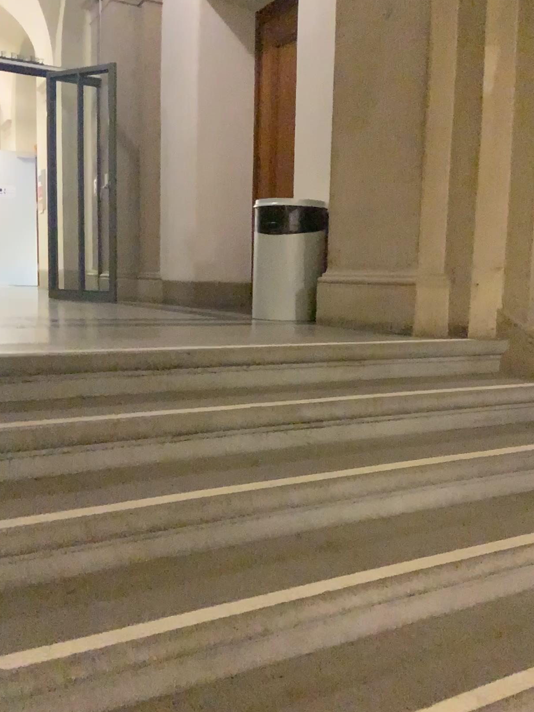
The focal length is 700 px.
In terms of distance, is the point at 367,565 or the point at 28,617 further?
the point at 367,565

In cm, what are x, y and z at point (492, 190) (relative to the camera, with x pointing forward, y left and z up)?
(313, -102, 75)

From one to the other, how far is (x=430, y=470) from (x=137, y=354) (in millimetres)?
1033

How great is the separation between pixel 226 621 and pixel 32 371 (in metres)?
1.11

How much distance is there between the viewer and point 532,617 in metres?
1.83

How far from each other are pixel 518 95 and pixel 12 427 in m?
2.53

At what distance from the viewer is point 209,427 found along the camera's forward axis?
2184 millimetres

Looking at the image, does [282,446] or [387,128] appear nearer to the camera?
[282,446]

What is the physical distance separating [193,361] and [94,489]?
2.53ft

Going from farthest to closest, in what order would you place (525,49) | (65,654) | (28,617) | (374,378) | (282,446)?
1. (525,49)
2. (374,378)
3. (282,446)
4. (28,617)
5. (65,654)

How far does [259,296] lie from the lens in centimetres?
437

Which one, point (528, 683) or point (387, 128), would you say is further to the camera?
point (387, 128)

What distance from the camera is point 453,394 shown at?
2.69 metres

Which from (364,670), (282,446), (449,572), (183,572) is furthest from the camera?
(282,446)

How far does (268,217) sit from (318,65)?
1.04m

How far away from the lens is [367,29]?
3.46 m

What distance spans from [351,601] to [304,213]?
285 centimetres

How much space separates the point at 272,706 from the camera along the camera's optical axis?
4.71 feet

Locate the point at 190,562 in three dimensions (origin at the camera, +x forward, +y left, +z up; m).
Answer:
(1.76, 0.19, -0.52)

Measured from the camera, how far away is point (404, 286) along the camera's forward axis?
3.29 m

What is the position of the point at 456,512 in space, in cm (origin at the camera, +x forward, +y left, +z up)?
(215, -58, -48)

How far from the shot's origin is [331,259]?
381 centimetres

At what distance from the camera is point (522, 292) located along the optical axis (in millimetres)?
3155
